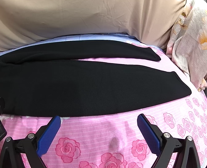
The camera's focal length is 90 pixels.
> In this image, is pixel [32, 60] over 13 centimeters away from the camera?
Yes.
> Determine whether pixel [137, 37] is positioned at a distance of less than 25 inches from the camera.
Yes.
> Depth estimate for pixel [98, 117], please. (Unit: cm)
15.8 centimeters.
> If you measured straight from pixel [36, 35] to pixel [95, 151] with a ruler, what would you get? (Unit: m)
0.448 meters.
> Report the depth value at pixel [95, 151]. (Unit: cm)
11.7 centimeters.
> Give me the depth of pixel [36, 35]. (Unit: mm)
288 millimeters.
